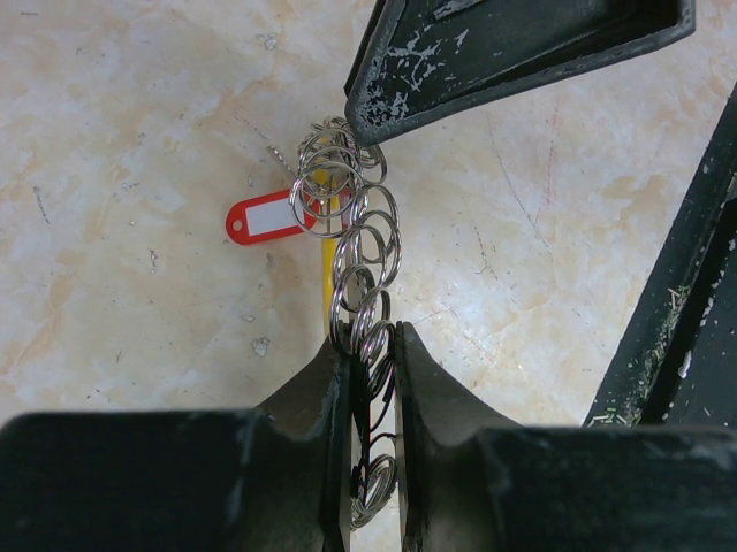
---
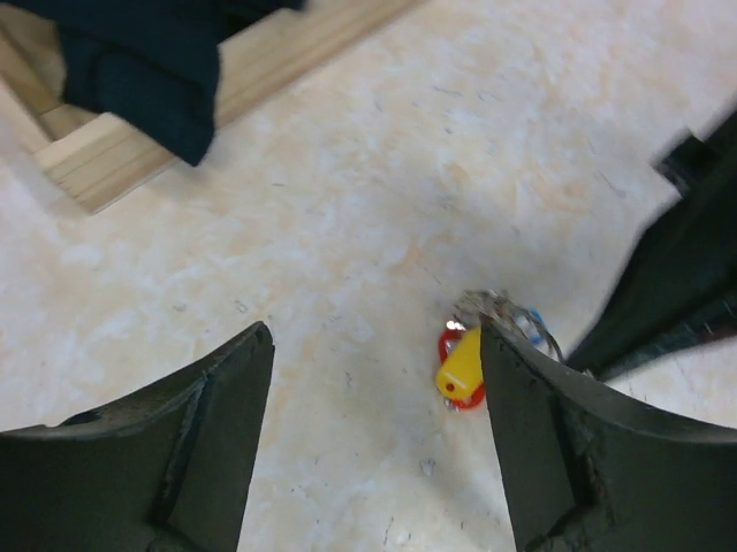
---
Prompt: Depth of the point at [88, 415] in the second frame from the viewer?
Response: ~3.0 in

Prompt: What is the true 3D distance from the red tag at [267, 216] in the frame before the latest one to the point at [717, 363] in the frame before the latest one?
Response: ~10.9 in

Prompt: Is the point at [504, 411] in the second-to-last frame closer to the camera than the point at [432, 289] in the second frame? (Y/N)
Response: Y

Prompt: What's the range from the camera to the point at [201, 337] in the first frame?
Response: ~8.2 in

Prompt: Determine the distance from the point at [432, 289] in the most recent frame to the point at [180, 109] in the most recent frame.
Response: ~7.4 in

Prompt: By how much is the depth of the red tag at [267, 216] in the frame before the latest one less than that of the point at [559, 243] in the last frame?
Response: 3.6 in

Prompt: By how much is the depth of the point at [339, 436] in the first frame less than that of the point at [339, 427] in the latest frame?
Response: 7.0 in

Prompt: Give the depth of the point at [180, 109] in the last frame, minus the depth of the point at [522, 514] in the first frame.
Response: 9.2 in

